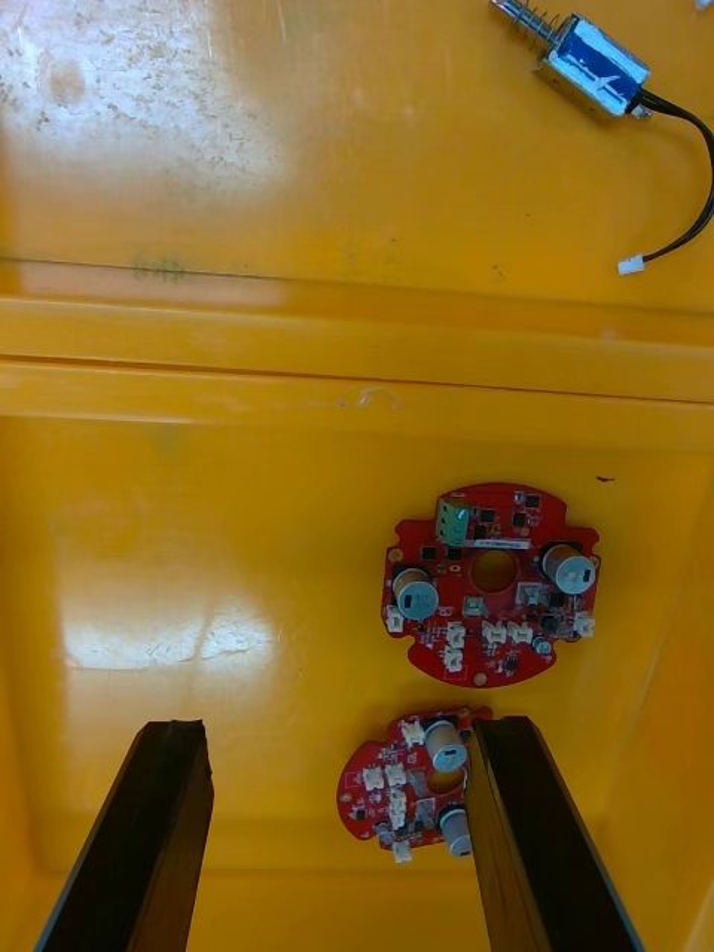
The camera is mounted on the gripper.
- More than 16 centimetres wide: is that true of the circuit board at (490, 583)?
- No.
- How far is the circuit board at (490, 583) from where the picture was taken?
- 25.0 centimetres.
